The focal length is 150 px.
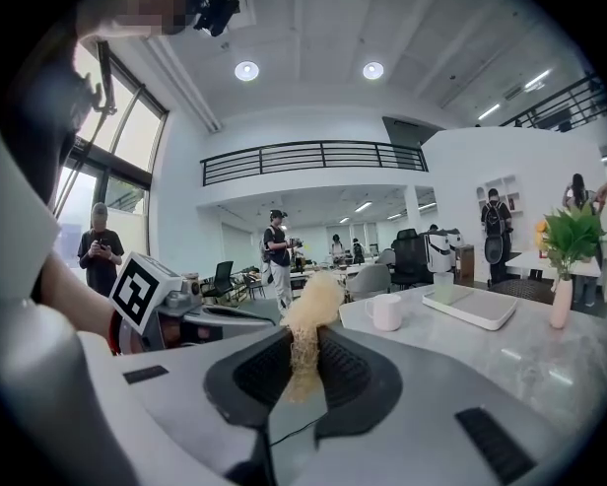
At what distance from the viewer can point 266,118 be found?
3.269m

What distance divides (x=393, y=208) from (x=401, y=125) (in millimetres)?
2763

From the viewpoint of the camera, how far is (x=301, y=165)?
3.213 m

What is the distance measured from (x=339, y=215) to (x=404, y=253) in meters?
3.330

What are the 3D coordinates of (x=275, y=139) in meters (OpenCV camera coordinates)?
(-0.690, -2.518, 3.228)

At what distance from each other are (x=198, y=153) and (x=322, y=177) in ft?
10.180

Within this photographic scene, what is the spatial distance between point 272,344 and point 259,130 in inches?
175.01

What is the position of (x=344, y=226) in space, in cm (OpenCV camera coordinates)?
(158.2, -65.7, 565.4)

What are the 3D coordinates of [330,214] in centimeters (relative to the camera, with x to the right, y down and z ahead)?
(94.6, -100.7, 514.8)

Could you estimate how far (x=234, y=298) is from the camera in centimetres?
345.9

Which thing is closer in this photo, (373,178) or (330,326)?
(330,326)

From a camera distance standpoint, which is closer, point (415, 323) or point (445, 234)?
point (415, 323)

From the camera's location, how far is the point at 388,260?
2.446m

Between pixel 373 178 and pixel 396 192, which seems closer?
pixel 373 178

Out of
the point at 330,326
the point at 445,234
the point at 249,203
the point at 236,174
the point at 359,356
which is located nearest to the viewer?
the point at 359,356

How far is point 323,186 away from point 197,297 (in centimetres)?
316.9

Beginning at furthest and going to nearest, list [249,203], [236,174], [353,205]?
[353,205], [249,203], [236,174]

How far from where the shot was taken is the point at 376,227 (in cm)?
544.1

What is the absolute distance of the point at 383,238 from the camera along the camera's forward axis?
5.376m

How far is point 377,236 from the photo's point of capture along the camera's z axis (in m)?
5.416

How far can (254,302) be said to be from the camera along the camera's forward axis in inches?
122.59

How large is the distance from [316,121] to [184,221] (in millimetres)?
3862

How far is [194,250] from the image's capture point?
280.6 cm
